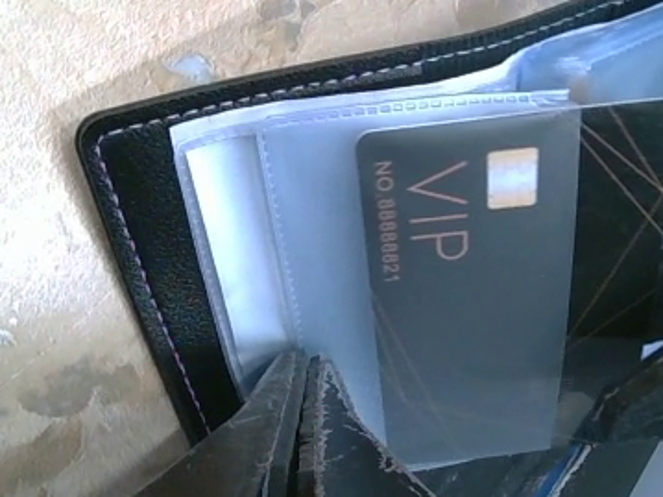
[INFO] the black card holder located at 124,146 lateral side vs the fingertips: left
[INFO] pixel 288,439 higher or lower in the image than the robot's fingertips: lower
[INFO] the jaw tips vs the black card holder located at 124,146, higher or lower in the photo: lower
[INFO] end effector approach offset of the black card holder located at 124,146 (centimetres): 0.9
